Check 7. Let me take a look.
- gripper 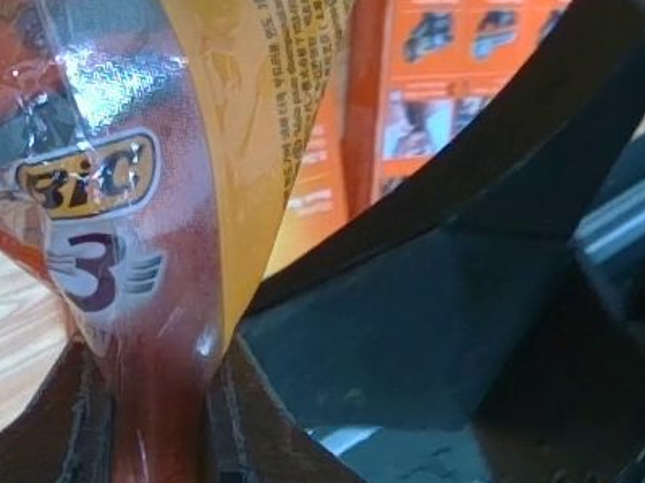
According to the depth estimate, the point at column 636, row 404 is eighteen centimetres from the camera.
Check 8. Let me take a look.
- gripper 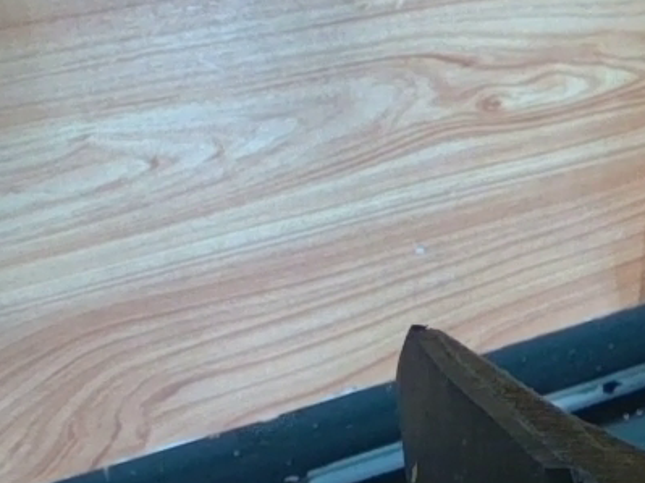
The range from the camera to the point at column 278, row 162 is twenty-five centimetres.
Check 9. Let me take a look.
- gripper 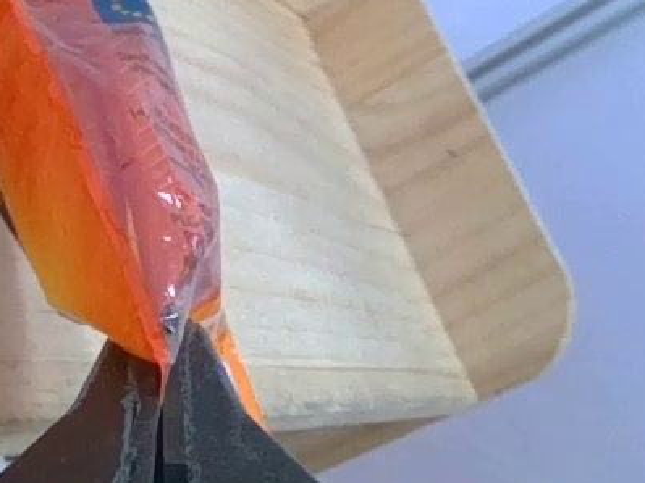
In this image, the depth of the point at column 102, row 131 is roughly fourteen centimetres.
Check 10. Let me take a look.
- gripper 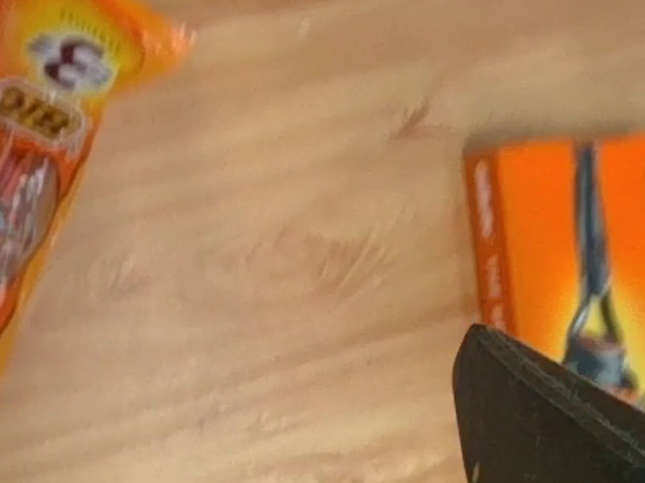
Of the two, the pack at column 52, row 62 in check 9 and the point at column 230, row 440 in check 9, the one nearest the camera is the point at column 230, row 440 in check 9.
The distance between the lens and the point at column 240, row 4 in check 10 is forty centimetres.
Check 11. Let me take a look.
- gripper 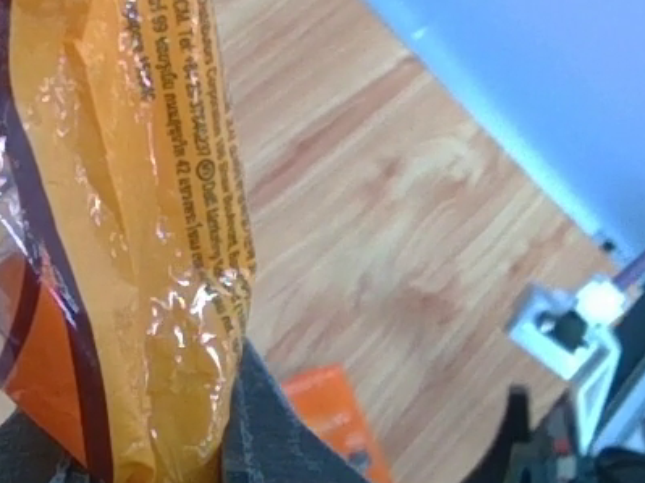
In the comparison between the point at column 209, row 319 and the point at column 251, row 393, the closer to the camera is the point at column 209, row 319.
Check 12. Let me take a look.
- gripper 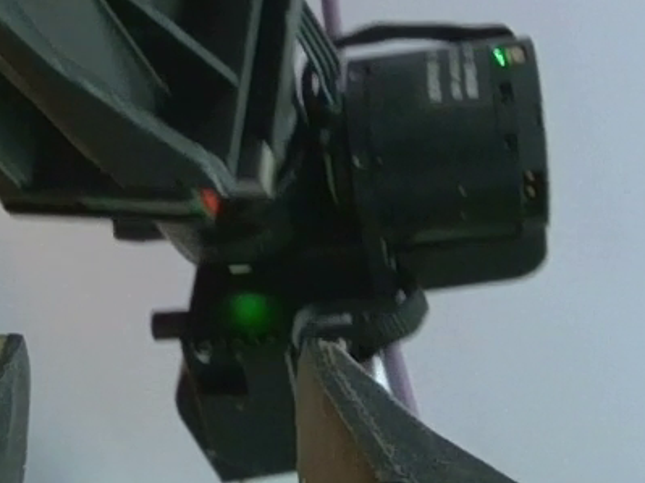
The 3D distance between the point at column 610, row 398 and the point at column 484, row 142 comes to fifty-nine centimetres.
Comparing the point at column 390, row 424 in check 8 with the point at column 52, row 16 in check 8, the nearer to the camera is the point at column 52, row 16 in check 8.
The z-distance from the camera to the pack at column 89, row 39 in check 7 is eleven centimetres.
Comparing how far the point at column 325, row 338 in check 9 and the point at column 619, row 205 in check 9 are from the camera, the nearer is the point at column 325, row 338 in check 9.
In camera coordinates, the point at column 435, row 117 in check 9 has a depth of forty-seven centimetres.
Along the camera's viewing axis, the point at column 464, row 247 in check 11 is eighty-one centimetres out.
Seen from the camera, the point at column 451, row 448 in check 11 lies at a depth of seventy-three centimetres.
